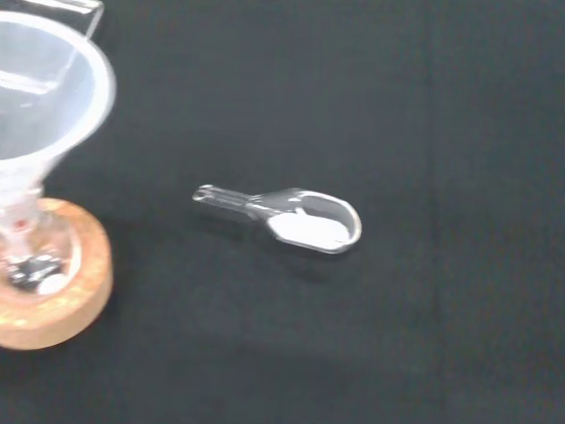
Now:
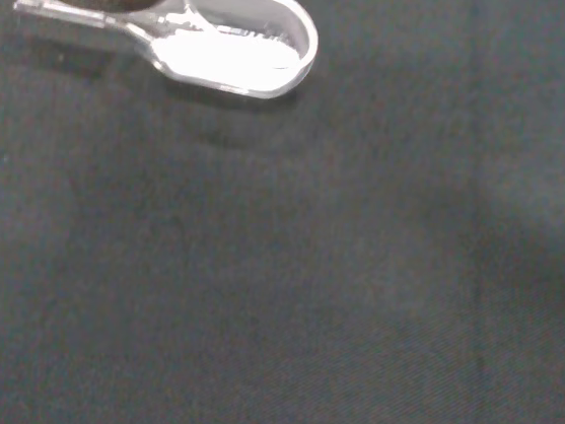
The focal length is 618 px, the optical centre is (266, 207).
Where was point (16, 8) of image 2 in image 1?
[193, 198]
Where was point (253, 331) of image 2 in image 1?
[340, 382]
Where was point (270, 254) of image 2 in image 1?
[344, 341]
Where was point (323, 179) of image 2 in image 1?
[365, 299]
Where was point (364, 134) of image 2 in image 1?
[384, 274]
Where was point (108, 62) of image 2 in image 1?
[244, 230]
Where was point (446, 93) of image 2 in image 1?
[424, 250]
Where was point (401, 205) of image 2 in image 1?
[406, 314]
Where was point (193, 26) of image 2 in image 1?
[290, 211]
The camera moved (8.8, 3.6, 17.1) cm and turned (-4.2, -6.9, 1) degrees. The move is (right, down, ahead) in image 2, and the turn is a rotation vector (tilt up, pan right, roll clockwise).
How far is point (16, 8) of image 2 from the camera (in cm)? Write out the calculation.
Same point in image 1: (193, 198)
Lens distortion: small
Without the rotation = (193, 198) rotated by (4.2, 6.9, -1) degrees = (267, 153)
Shift in x = 267 − 16 = 251 px
Pixels from centre = 267 − 266 = 1 px
Depth = (focal length × move right − pixels from centre × move ahead) ÷ shift = (618 × 8.8 − 1 × 17.1) ÷ 251 = (5438.4 − 17.1) ÷ 251 = 5421.3 ÷ 251 = 21.6 cm
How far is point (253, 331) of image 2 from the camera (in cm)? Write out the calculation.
Same point in image 1: (340, 382)
Lens distortion: small
Without the rotation = (340, 382) rotated by (4.2, 6.9, -1) degrees = (418, 335)
Shift in x = 418 − 253 = 165 px
Pixels from centre = 418 − 266 = 152 px
Depth = (focal length × move right − pixels from centre × move ahead) ÷ shift = (618 × 8.8 − 152 × 17.1) ÷ 165 = (5438.4 − 2599.2) ÷ 165 = 2839.2 ÷ 165 = 17.2 cm
